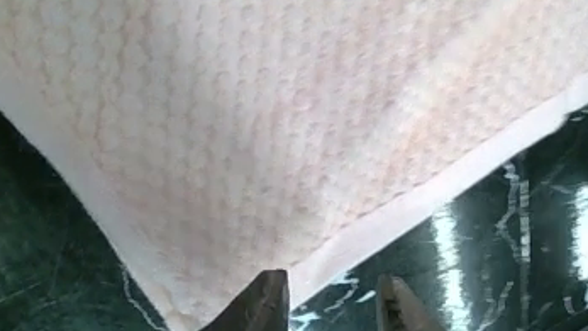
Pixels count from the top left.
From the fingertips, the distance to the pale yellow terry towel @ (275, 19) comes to 62 mm.
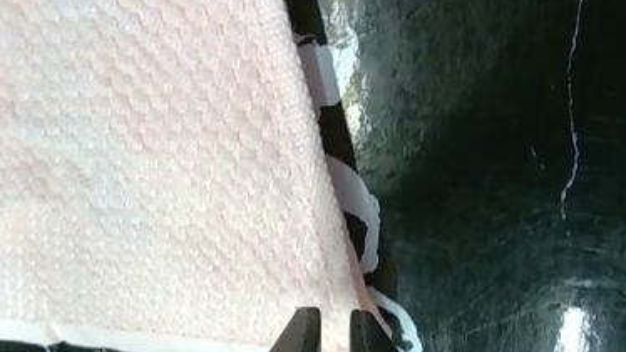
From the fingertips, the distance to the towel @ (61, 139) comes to 86 mm.
